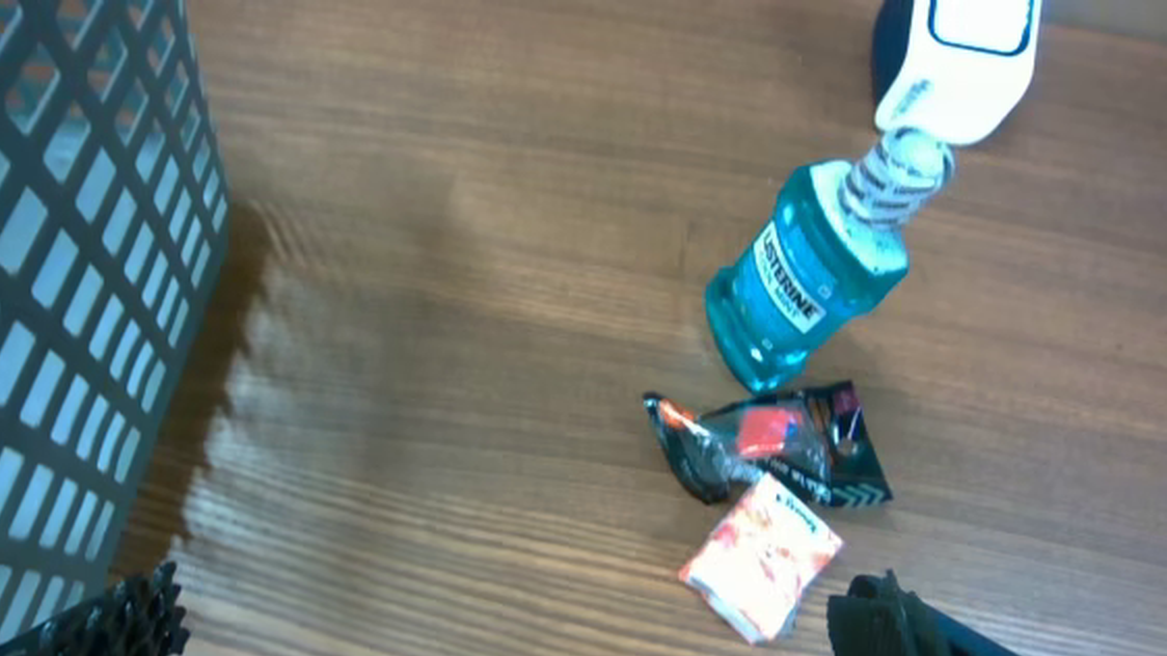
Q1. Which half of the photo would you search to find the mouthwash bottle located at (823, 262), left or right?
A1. right

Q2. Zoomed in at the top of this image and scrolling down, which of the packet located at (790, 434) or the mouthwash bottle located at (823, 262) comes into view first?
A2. the mouthwash bottle

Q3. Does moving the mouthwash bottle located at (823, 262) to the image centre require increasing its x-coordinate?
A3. no

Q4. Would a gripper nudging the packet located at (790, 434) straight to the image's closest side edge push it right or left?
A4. right

